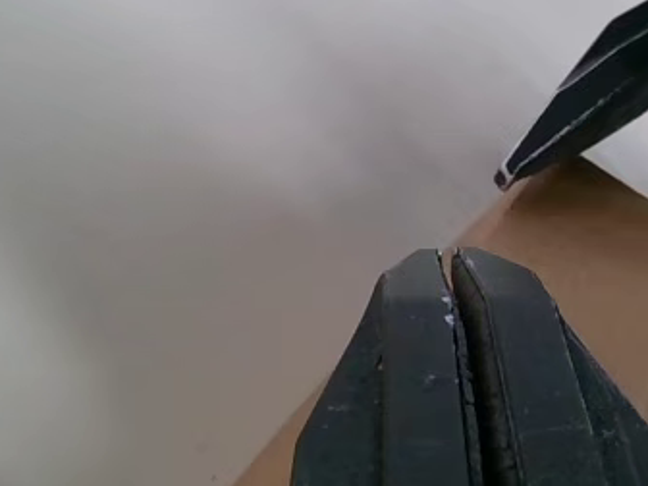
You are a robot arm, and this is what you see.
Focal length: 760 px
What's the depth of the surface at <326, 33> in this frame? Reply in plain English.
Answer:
261 mm.
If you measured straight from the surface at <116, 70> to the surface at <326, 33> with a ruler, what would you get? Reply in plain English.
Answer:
That's roughly 88 mm.
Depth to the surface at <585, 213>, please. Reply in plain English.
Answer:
The camera is 143 mm from the surface at <585, 213>.
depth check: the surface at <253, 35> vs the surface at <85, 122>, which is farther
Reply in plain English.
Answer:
The surface at <253, 35>, by depth.
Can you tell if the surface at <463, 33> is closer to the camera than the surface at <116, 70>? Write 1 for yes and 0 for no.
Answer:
0
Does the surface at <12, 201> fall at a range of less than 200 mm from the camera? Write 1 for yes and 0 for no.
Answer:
1
